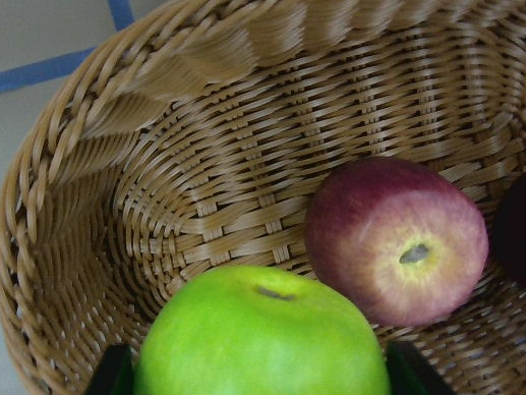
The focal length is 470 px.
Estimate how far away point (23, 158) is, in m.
0.175
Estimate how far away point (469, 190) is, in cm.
26.2
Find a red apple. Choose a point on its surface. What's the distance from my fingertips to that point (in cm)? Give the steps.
Where the fingertips would meet: pixel (256, 357), depth ≈ 16.0 cm
Red apple: pixel (398, 238), depth ≈ 19.0 cm
Forward = object depth − fingertip depth = 19.0 − 16.0 = 3.0 cm
Right of the fingertips ≈ 5.9 cm
Down from the fingertips ≈ -3.7 cm
Total distance = √(forward² + right² + down²) = √(3.0² + 5.9² + (-3.7)²) = 7.6 cm
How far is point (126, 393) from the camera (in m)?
0.139
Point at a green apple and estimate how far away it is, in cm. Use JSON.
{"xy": [260, 360], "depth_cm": 13.3}
